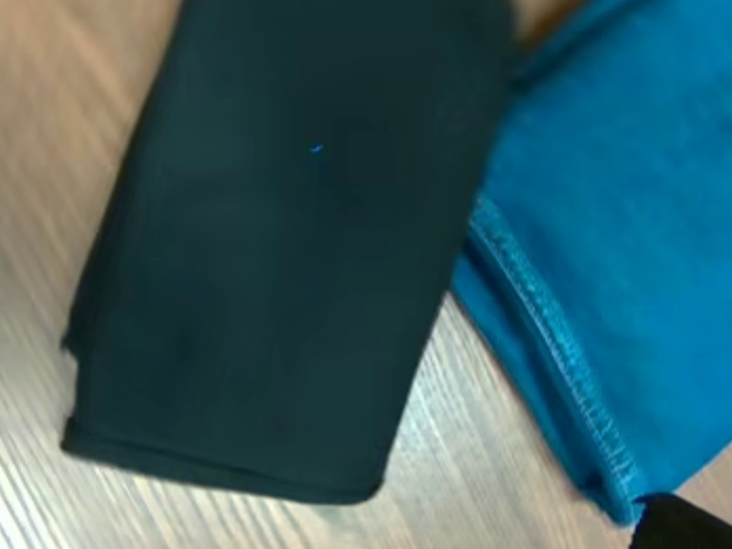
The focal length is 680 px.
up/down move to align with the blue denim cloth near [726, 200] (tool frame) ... Down by 3.8 cm
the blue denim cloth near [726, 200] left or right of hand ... Right
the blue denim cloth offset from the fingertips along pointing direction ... 23.8 cm
